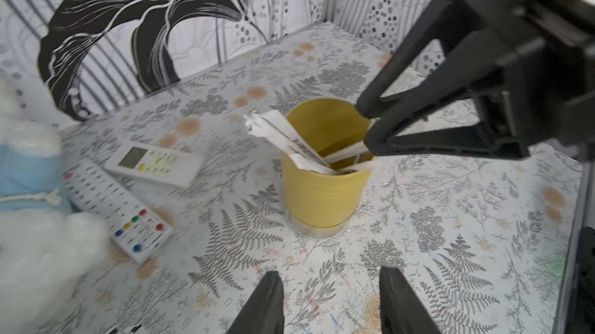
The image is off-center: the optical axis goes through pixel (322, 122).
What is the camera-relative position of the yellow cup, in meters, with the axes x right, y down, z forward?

(-0.007, 0.072, 0.294)

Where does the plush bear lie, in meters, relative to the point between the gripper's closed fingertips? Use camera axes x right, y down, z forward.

(-0.291, 0.055, 0.158)

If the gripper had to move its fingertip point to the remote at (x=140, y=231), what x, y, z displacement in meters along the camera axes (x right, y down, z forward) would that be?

(-0.238, 0.073, 0.247)

